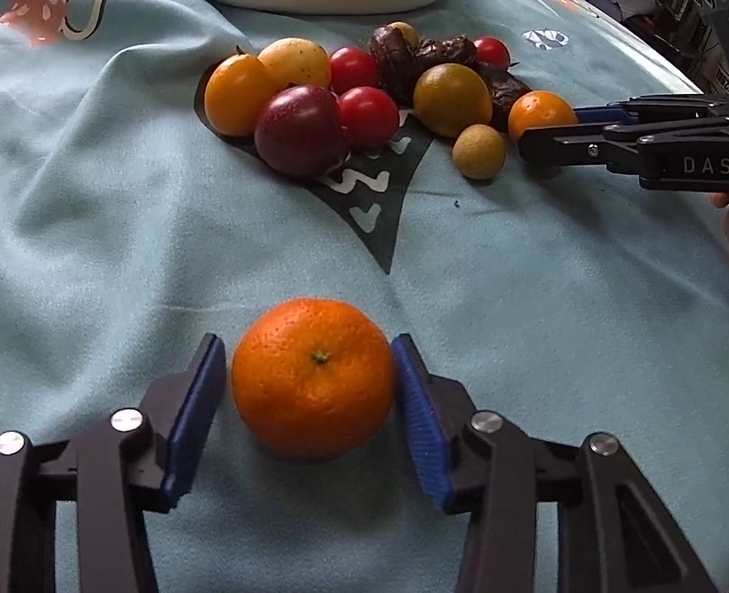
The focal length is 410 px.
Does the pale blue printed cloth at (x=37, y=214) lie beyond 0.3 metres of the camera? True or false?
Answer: false
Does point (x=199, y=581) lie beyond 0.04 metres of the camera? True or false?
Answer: true
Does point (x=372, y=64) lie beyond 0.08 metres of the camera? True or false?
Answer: true
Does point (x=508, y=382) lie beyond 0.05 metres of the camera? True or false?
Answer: true
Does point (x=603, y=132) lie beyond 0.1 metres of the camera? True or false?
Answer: true
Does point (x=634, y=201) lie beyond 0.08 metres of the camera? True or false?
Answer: true
